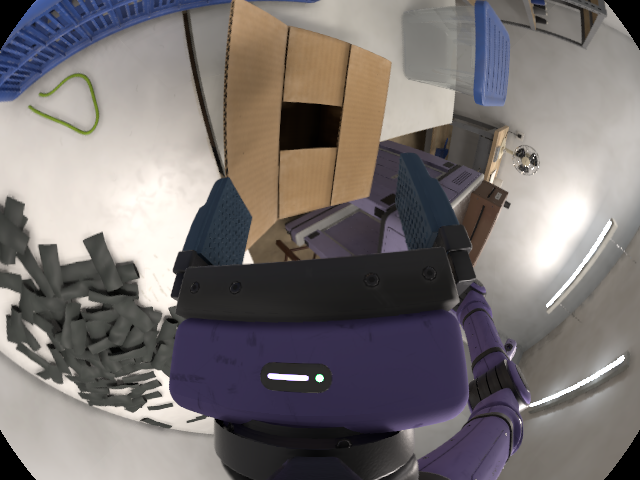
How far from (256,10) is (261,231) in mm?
233

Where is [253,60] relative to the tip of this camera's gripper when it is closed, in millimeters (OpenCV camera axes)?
(-54, -120, 13)

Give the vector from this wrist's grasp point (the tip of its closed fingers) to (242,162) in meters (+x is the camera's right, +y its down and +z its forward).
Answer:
(-0.066, -0.038, 0.055)

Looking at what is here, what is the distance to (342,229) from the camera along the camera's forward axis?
4.825 feet

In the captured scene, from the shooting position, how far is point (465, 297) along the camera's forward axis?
0.585 m

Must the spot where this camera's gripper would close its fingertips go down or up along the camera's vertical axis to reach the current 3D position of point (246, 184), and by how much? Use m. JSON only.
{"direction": "up", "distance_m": 0.022}

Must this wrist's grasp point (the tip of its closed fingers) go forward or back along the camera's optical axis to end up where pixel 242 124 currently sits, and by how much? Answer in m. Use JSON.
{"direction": "forward", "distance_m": 0.036}

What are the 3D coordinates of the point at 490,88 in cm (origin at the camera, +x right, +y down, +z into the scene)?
(44.8, -39.8, 37.1)

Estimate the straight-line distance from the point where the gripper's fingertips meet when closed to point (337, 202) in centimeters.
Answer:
22.6

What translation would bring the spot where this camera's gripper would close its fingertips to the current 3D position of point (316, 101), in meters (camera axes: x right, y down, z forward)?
(-0.002, -0.139, 0.111)

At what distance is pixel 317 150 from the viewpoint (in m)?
0.281

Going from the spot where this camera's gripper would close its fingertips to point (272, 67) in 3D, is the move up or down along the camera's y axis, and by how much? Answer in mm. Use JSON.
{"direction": "up", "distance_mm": 136}

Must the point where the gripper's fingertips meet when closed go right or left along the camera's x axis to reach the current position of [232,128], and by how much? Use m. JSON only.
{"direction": "left", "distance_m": 0.067}

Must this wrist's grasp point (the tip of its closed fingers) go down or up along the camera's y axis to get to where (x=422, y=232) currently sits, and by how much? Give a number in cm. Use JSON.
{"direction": "down", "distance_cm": 2.8}

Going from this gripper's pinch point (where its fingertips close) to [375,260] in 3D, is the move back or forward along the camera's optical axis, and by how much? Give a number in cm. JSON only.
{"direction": "back", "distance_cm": 6.1}

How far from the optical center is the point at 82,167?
19.1cm

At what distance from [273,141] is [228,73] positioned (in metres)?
0.102

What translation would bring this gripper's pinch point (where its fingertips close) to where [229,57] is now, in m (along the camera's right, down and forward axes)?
(-0.064, -0.102, -0.012)

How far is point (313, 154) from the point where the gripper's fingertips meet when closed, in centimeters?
17.3

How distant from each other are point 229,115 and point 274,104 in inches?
2.89
